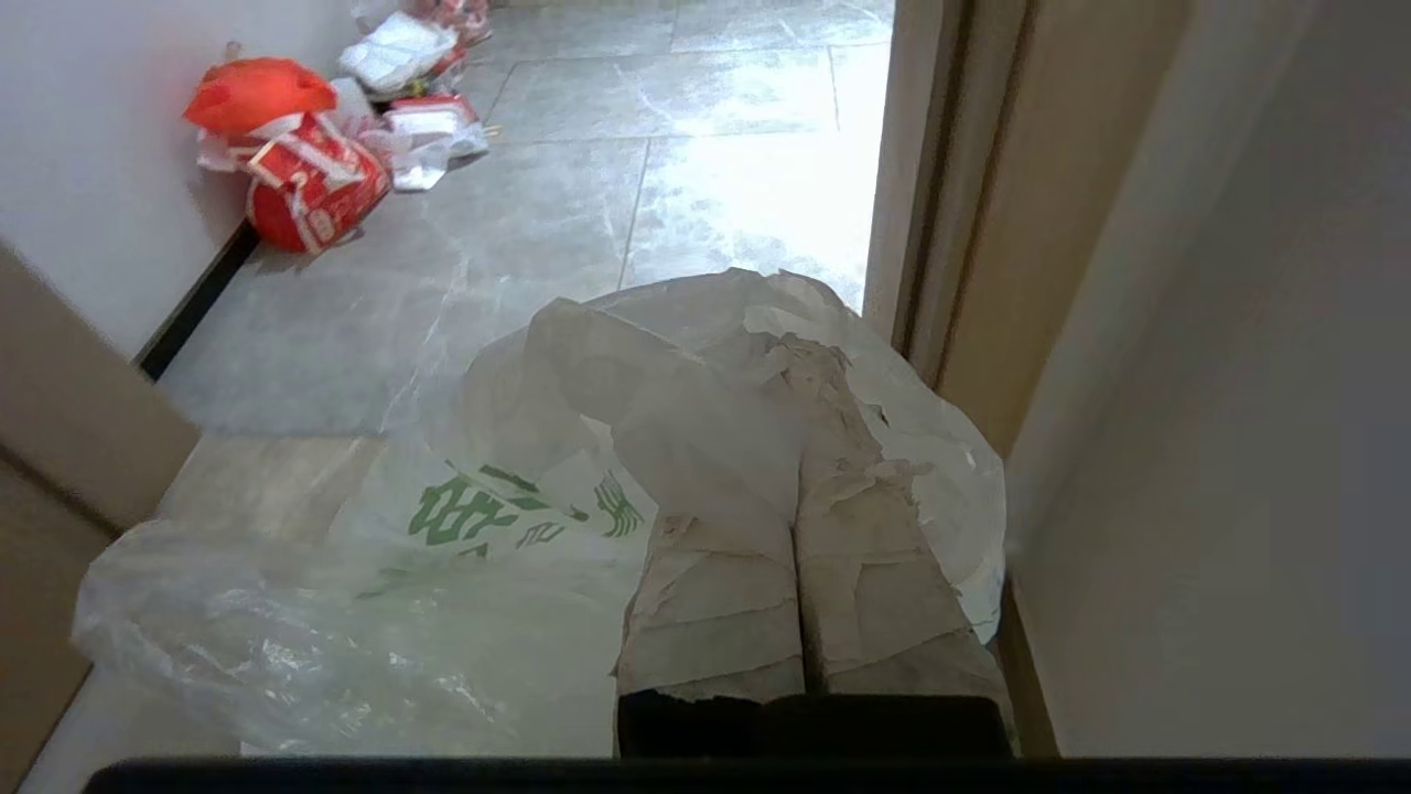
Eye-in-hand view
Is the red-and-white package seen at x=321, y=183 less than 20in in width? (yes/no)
yes

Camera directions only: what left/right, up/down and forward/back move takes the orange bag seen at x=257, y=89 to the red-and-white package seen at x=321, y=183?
right: 2.3in / down: 5.2in / forward: 3.7in

